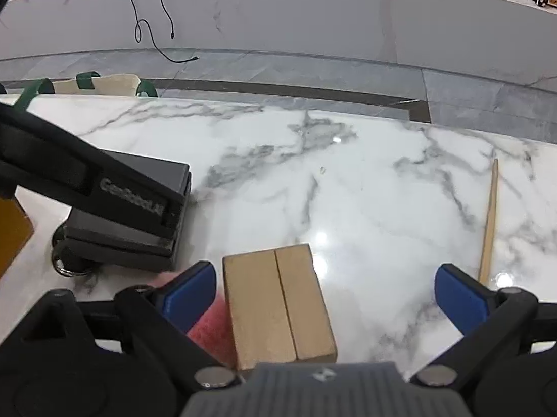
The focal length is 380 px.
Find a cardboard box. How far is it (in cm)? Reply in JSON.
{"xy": [279, 304], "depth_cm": 15.9}
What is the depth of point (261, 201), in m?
0.27
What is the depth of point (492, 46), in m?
1.11
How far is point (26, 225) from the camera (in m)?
0.23
